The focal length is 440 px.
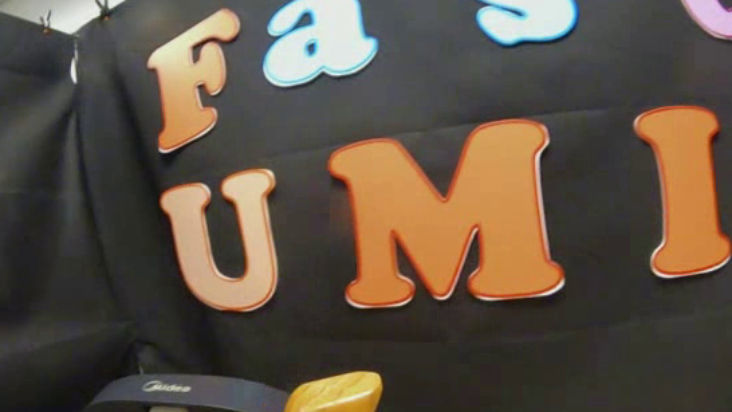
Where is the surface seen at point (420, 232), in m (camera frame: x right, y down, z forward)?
(0.090, 0.049, 0.702)

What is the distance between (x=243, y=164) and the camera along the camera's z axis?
820 mm

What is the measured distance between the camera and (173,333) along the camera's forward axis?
0.945m

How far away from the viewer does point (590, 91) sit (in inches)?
24.64

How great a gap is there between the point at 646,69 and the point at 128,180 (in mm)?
1172

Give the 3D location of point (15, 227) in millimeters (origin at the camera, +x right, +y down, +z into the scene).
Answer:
(-782, 40, 727)

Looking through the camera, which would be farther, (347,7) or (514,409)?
(347,7)

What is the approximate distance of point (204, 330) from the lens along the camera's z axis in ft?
3.044

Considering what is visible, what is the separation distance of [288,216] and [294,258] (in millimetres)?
88

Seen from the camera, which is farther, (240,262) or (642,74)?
(240,262)

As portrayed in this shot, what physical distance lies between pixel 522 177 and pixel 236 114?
0.565m

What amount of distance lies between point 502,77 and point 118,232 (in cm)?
95.0

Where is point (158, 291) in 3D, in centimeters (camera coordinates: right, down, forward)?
(-50.6, 23.7, 94.6)

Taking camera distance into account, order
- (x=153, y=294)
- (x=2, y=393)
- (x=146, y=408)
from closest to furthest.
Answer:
1. (x=146, y=408)
2. (x=2, y=393)
3. (x=153, y=294)

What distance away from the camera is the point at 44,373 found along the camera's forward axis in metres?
0.660

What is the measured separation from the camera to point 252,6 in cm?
83.5

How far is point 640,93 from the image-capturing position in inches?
23.55

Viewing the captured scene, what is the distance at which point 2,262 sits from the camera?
2.188 ft

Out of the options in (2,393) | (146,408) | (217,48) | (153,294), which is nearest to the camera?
(146,408)

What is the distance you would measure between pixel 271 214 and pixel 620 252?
626 millimetres

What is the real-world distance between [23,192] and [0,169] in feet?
0.290

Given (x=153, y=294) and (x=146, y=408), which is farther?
(x=153, y=294)

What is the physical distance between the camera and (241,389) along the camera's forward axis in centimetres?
25.4
